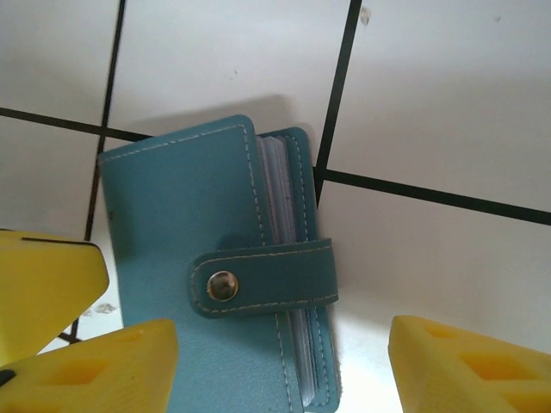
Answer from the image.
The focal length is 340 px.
Prompt: Give the distance from the end effector fingertips to the card holder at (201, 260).
A: 1.7 cm
B: 0.8 cm
C: 3.6 cm
Response: C

Prompt: For a straight-on approach to the metal snap at (222, 286), what lateral and vertical repositioning does the gripper need first?
Response: 1.9 cm left, 0.2 cm up

Prompt: how much further forward from the fingertips to the metal snap at (222, 286)
A: 2.9 cm
B: 1.9 cm
Response: B

